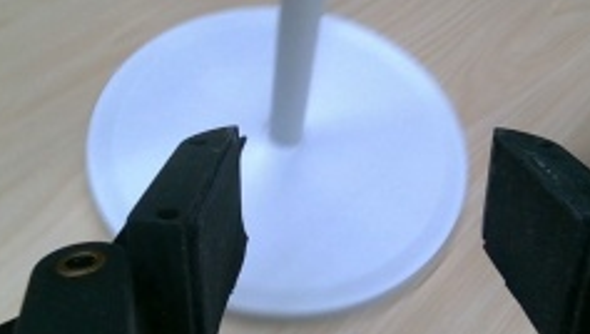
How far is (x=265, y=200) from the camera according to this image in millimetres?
278

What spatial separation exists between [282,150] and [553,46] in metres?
0.234

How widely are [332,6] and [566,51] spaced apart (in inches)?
6.97

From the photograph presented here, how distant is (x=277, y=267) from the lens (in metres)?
0.258

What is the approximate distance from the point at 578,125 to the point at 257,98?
0.212 meters

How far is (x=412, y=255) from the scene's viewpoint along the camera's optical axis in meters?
0.267

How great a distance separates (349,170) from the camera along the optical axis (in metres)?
0.294

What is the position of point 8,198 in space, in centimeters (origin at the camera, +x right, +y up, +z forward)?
(-14.3, -1.6, 27.8)

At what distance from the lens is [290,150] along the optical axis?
29.7cm

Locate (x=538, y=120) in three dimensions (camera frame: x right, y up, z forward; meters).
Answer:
(0.161, 0.030, 0.345)

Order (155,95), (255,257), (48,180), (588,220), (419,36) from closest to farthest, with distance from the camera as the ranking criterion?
(588,220)
(255,257)
(48,180)
(155,95)
(419,36)

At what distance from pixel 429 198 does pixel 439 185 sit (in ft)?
0.036

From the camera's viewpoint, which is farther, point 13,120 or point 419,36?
point 419,36

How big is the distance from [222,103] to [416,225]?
0.128 m

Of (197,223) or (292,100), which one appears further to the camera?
(292,100)

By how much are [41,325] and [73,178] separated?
0.241 meters

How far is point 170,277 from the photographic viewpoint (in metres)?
0.079

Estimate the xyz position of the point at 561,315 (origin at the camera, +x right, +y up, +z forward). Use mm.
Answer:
(41, -23, 79)

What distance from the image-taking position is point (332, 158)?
0.297m

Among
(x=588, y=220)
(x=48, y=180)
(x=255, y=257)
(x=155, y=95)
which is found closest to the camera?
(x=588, y=220)

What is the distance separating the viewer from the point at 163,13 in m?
0.365

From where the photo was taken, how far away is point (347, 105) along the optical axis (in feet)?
1.048

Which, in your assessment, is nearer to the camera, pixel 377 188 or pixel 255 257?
pixel 255 257
